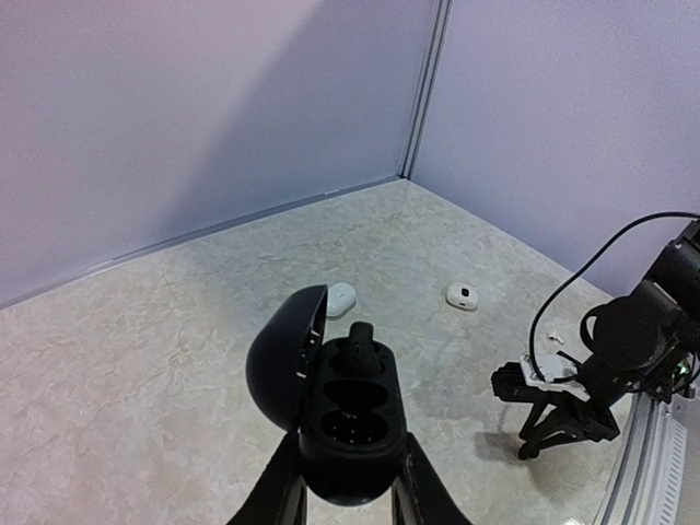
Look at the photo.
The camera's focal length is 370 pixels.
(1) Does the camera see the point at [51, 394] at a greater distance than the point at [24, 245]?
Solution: No.
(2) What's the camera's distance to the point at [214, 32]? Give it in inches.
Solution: Its depth is about 18.5in.
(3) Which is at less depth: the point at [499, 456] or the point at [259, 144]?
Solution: The point at [499, 456] is closer to the camera.
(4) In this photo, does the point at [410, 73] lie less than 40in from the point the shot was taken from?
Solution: Yes.
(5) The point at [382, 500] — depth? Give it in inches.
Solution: Maybe 12.0in.
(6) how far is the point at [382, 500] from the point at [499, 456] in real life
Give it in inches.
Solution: Close to 5.8in.
